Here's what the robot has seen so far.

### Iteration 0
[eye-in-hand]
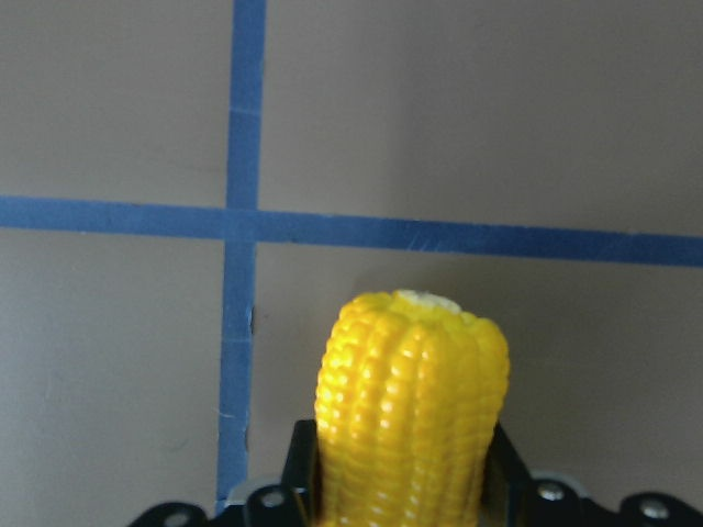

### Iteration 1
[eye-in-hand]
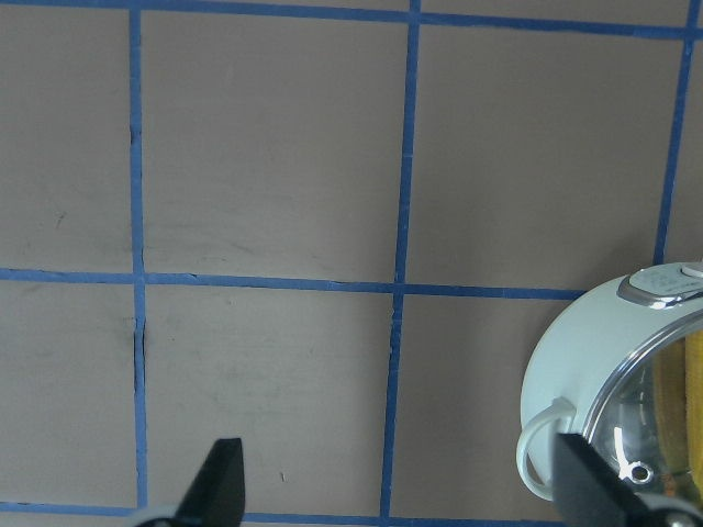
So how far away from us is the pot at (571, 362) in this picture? Approximately 40.0 centimetres
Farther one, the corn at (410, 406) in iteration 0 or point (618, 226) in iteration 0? Point (618, 226) in iteration 0
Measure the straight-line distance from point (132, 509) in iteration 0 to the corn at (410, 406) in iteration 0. Approximately 11.0 centimetres
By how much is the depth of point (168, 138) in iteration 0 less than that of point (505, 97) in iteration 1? 29.5 centimetres
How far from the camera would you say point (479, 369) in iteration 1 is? Approximately 48.6 centimetres
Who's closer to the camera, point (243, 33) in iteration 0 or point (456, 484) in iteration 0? Point (456, 484) in iteration 0
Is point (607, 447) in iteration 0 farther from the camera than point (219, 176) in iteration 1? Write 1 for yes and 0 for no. 0
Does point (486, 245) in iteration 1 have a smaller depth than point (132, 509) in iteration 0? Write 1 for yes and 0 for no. 0
